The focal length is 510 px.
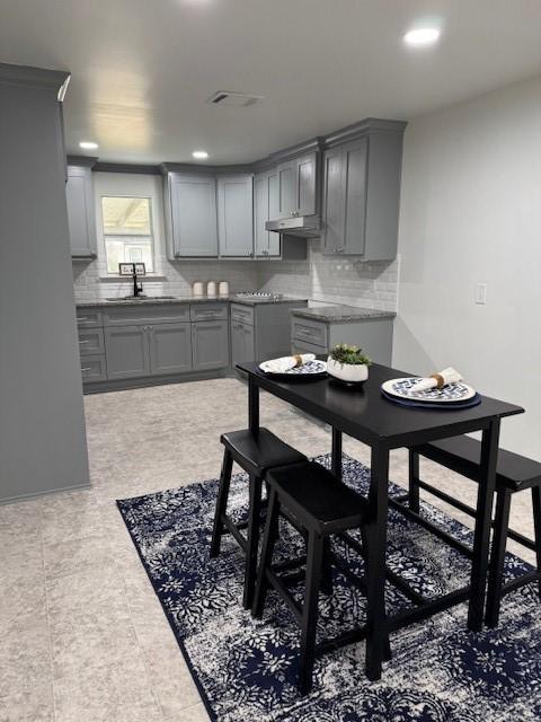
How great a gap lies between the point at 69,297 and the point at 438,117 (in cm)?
282

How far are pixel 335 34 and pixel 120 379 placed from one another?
400 cm

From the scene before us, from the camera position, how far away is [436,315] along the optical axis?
381 centimetres

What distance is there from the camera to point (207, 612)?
2.04 metres

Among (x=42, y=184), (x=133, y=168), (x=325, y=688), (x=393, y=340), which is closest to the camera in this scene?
(x=325, y=688)

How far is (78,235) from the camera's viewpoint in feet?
17.4

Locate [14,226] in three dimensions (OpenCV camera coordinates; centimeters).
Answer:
(-139, -73, 274)

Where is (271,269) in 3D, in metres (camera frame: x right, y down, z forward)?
(0.01, -1.14, 6.26)

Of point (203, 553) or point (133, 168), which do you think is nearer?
point (203, 553)

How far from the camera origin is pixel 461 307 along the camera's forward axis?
357 cm

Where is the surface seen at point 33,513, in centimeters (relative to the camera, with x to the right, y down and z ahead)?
(-133, 86, 284)

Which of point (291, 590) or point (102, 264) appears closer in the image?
point (291, 590)

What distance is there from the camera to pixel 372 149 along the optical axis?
152 inches

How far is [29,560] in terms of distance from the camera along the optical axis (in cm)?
240

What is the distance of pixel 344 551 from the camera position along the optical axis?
246 centimetres

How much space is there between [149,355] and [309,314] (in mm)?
2060

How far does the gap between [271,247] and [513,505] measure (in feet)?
11.8

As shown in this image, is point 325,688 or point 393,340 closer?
point 325,688

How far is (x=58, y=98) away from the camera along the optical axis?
2777mm

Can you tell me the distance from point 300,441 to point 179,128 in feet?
8.69

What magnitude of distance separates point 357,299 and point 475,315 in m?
1.35

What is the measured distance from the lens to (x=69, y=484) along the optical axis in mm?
3115

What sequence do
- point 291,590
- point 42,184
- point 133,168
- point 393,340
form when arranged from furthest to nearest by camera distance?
point 133,168 → point 393,340 → point 42,184 → point 291,590
